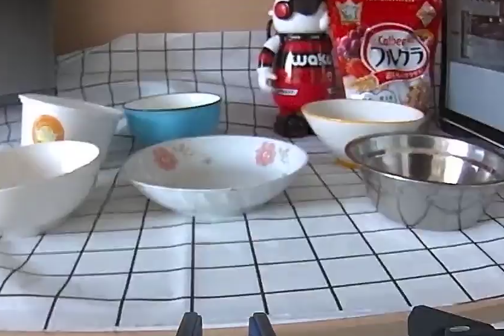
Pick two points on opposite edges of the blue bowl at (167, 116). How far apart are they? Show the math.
Real size ≈ 12.4 cm
Opposite edges: (128, 125), (220, 108)
Apparent size = √((220 − 128)² + (125 − 108)²) = 94 px
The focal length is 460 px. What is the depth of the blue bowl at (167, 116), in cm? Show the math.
Depth = focal length × real size ÷ apparent size = 460 × 12.4 ÷ 94 = 60.7 cm
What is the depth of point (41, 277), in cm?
33.4
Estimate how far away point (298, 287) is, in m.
0.31
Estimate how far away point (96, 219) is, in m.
0.43
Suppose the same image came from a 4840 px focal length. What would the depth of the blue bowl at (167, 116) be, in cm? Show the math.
Depth = focal length × real size ÷ apparent size = 4840 × 12.4 ÷ 94 = 638.5 cm
